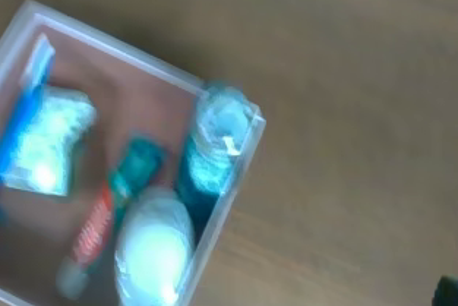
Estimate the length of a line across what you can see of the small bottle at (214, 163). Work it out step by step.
Physical size ≈ 3.3 cm
Endpoints: (183, 153), (233, 169)
Size in the image = √((233 − 183)² + (169 − 153)²) = 52 px
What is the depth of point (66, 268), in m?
0.385
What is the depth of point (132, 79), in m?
0.403
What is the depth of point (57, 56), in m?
0.430
